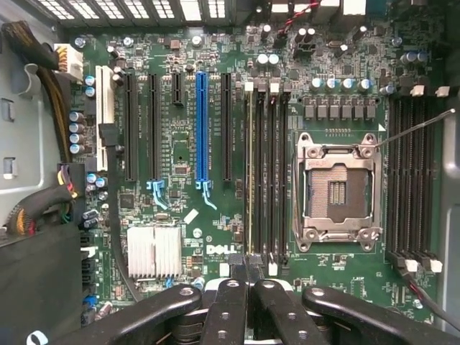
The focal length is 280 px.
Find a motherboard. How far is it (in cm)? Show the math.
Location: (237, 208)
Edges: (84, 162), (437, 164)
Size in pixels = sqrt((437 - 84)^2 + (164 - 162)^2) = 353 px
Physical size ≈ 31.2 cm
Distance from the camera = focal length * physical size / size in pixels = 280 * 31.2 / 353 = 24.7 cm
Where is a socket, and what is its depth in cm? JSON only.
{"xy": [336, 190], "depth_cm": 24.7}
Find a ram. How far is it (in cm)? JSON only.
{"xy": [249, 172], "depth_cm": 22.7}
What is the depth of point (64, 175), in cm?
21.6
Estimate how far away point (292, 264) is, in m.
0.252
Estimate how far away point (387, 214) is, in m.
0.248
